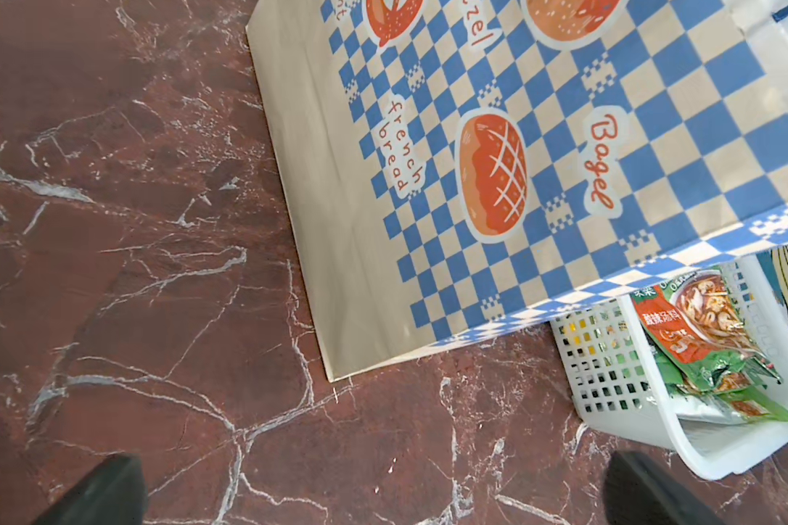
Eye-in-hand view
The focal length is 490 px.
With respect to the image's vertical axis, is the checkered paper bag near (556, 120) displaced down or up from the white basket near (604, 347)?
Up

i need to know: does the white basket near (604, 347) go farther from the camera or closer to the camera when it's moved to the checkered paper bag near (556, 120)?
Closer

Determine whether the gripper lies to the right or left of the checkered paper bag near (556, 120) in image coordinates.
Left

